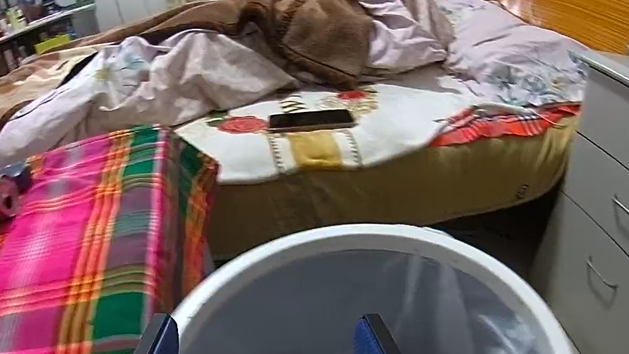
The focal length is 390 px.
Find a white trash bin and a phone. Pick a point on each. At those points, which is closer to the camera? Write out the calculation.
White trash bin: pixel (272, 316), depth ≈ 26.9 cm
Phone: pixel (335, 117), depth ≈ 69.6 cm
Depths: 26.9 < 69.6
Closer: white trash bin
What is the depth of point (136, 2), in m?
2.24
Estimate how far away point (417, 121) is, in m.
0.66
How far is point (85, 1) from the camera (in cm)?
213.7
